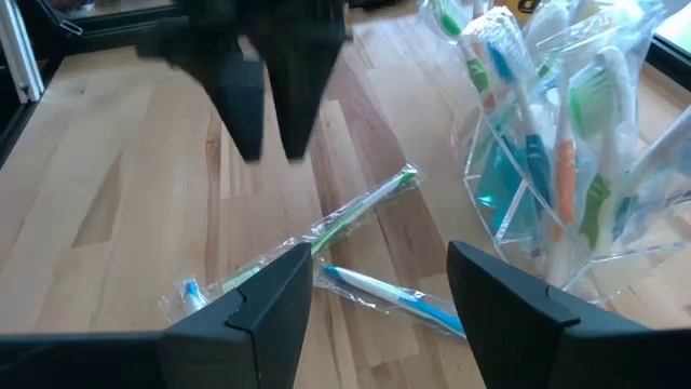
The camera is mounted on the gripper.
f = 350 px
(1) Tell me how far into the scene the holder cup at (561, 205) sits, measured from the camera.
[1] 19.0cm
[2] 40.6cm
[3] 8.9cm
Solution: 1
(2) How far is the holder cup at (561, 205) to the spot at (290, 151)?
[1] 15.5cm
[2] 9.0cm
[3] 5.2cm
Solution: 1
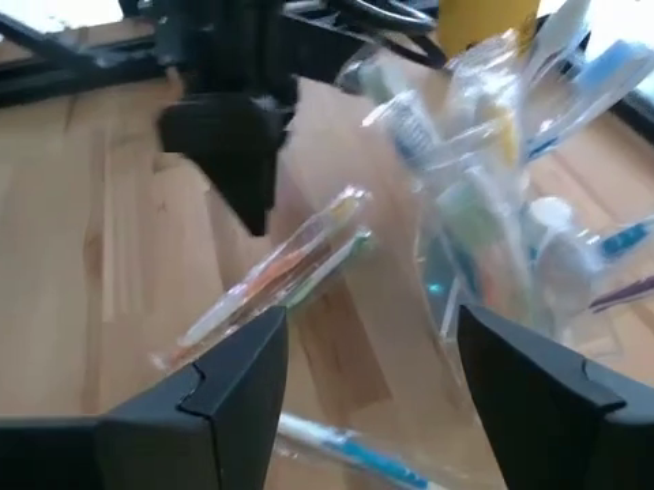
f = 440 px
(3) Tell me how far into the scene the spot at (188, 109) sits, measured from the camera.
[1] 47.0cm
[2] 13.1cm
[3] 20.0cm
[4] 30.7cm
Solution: 3
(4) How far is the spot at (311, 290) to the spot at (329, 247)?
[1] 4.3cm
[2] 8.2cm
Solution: 1
